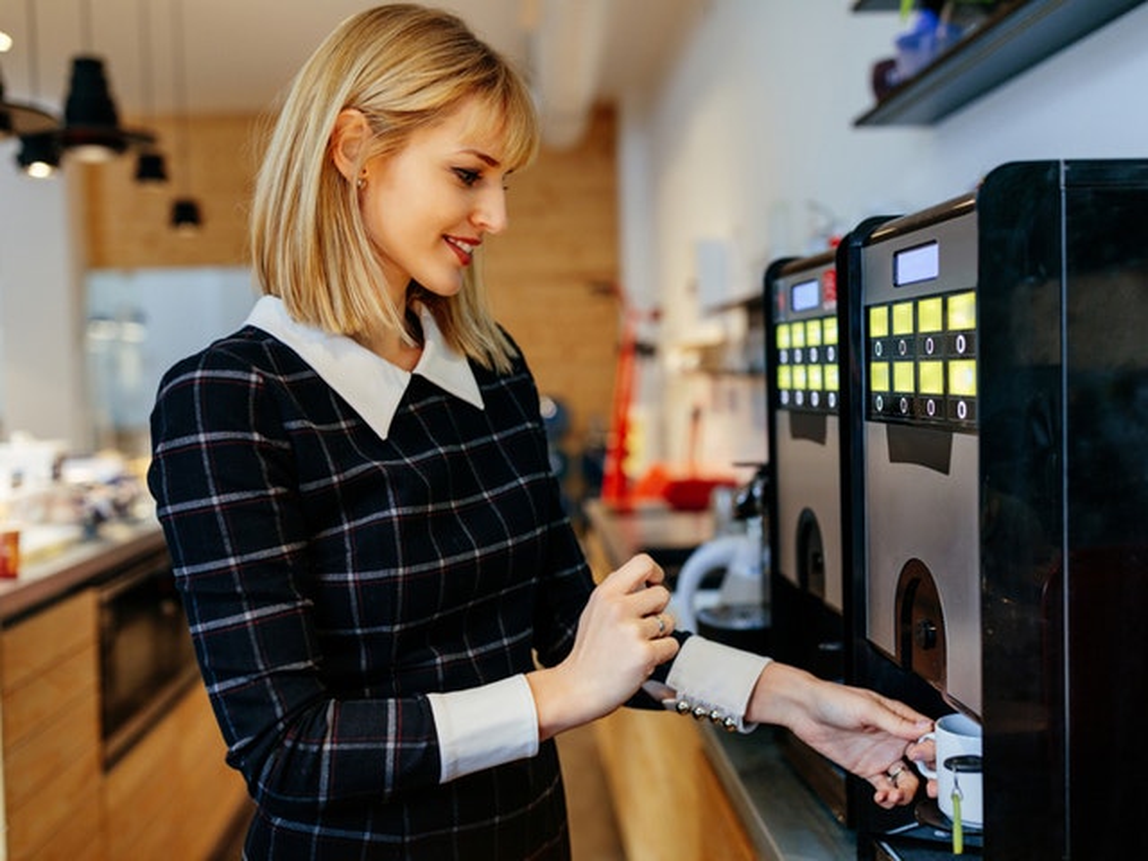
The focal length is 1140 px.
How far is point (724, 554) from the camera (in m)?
1.830
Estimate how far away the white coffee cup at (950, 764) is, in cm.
90.5
